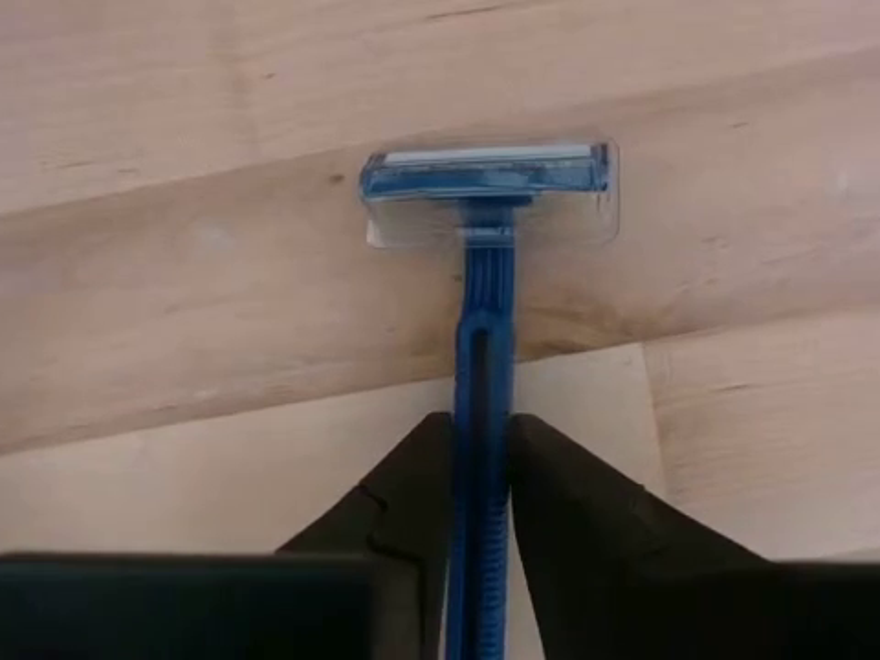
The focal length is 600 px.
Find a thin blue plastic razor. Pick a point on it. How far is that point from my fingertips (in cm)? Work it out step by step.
Where the fingertips would meet: pixel (492, 435), depth ≈ 10.9 cm
Thin blue plastic razor: pixel (490, 182), depth ≈ 9.9 cm
Forward = object depth - fingertip depth = 9.9 - 10.9 = -1.0 cm
Right of the fingertips ≈ -0.1 cm
Down from the fingertips ≈ -4.4 cm
Straight-line distance = √(forward² + right² + down²) = √((-1.0)² + (-0.1)² + (-4.4)²) = 4.5 cm
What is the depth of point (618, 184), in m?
0.111
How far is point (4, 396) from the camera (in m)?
0.112
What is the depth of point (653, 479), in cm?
11.2
